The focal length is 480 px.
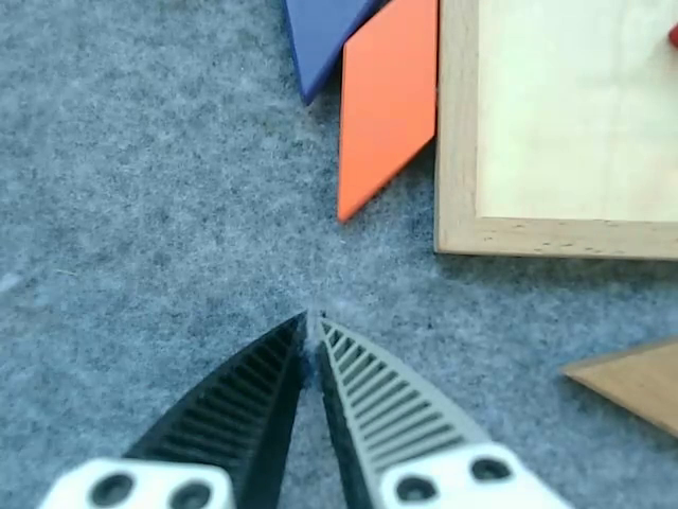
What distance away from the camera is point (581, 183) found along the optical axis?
12.6 cm

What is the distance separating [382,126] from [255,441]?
0.081 meters

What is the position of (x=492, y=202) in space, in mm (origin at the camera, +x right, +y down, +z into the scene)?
(40, -14, 127)

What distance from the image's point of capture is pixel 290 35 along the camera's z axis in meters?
0.126

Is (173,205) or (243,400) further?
(173,205)

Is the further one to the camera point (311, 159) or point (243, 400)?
point (311, 159)

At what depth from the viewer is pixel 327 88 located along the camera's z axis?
13.4 centimetres

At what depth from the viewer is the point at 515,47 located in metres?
0.130

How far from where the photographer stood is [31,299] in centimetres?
13.5

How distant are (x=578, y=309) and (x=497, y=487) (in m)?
0.074

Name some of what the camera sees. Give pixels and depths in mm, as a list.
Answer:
- orange parallelogram (390, 94): 124 mm

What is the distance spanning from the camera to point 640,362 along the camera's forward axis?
11.6 centimetres

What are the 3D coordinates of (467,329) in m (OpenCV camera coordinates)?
(0.034, 0.020, 0.128)

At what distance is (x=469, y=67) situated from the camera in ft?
0.405

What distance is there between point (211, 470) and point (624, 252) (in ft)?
0.347

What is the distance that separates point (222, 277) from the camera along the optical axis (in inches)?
5.22

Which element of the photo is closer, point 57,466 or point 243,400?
point 243,400

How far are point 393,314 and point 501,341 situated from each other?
29 mm
